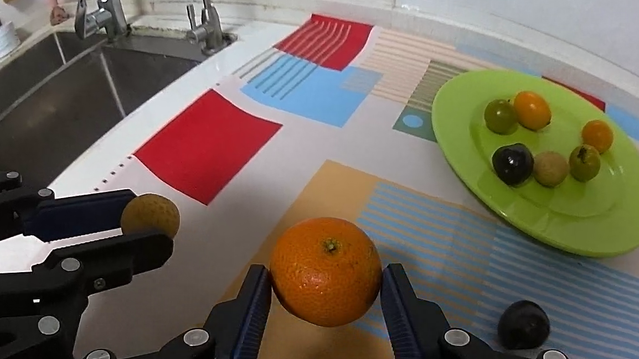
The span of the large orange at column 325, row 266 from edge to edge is 1.4 inches.
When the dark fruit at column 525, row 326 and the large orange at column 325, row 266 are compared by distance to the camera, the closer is the large orange.
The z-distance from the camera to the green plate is 7.4 inches.
